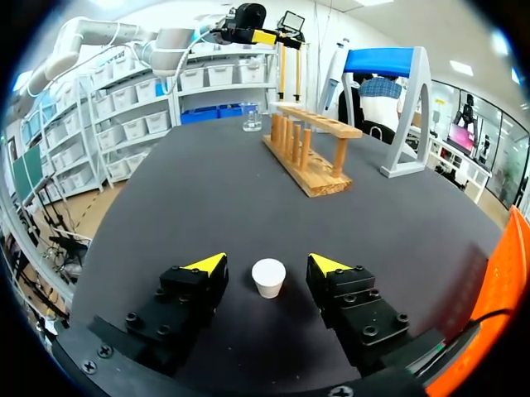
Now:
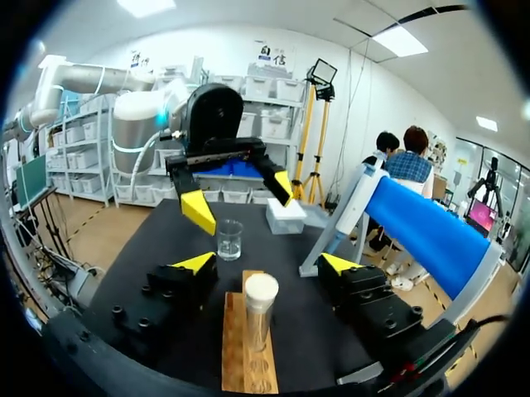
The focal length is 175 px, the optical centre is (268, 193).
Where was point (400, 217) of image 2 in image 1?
[365, 61]
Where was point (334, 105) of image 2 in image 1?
[306, 50]
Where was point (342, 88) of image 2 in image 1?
[311, 35]
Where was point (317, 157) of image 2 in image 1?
[296, 96]
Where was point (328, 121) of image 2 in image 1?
[301, 63]
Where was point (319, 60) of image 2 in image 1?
[287, 12]
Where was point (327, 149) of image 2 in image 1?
[304, 89]
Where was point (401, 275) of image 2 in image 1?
hidden
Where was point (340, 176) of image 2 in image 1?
hidden
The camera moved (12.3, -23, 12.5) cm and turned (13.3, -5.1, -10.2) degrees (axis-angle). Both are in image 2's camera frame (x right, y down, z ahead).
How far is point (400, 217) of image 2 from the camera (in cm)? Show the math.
Same point in image 1: (365, 61)
Lens distortion: too large to triangulate
Estimated depth ≈ 18.6 cm
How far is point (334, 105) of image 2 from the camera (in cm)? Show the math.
Same point in image 1: (306, 50)
Lens distortion: too large to triangulate
Estimated depth ≈ 216.5 cm
